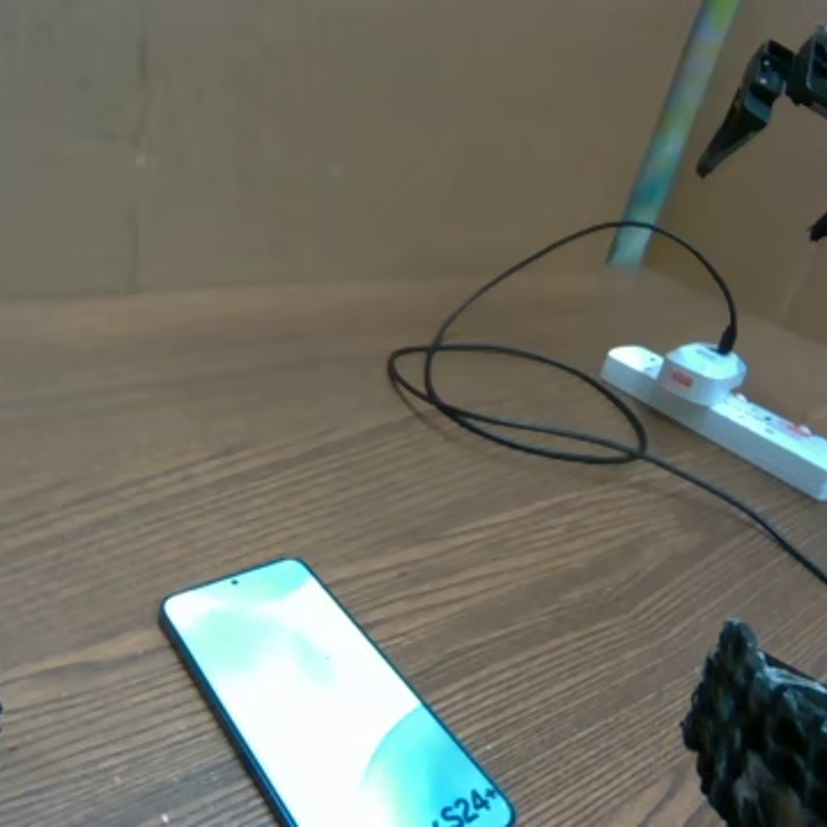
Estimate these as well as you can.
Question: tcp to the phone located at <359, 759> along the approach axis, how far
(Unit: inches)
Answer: 4.8

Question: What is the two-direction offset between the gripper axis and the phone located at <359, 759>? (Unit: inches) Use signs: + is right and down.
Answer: 0.1, 6.5

